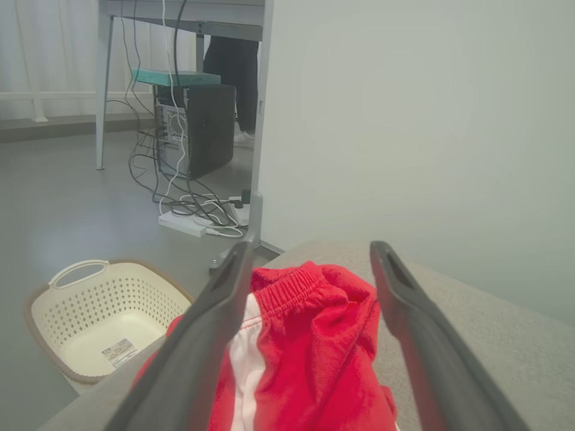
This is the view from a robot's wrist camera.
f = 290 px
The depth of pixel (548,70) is 17.8 inches.
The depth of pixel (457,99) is 21.4 inches.
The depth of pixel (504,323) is 11.6 inches.
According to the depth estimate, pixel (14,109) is 71.2 inches from the camera.
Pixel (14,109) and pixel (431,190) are 91.0 inches apart.
